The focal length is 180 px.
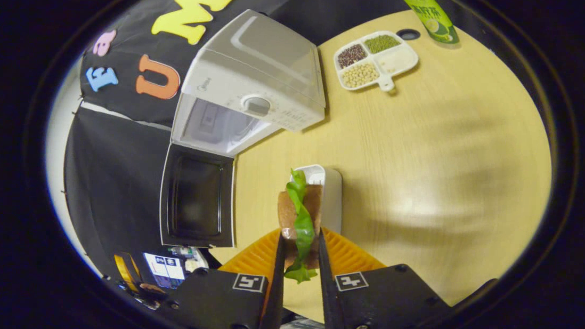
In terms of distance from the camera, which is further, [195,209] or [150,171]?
[150,171]

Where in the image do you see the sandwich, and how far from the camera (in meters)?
(299, 217), 0.126 meters

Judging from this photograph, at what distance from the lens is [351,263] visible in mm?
85

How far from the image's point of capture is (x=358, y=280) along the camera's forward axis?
61 mm

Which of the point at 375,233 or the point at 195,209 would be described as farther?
the point at 195,209

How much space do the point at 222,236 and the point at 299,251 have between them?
1.418 ft

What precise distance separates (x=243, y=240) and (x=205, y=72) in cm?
49.2

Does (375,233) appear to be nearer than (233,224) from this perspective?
Yes

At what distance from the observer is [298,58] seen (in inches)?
11.34

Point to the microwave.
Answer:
(256, 89)

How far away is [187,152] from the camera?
0.449 metres

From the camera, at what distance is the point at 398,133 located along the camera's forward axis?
22.4cm

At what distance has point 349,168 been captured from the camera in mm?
272

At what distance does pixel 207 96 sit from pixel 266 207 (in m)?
0.317

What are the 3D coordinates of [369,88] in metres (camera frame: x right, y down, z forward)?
(0.146, -0.162, 0.271)

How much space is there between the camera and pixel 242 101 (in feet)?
0.789

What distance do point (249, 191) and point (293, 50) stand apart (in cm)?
43.4

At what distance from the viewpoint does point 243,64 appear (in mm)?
190

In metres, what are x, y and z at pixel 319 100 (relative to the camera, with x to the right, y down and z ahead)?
(0.050, -0.134, 0.294)
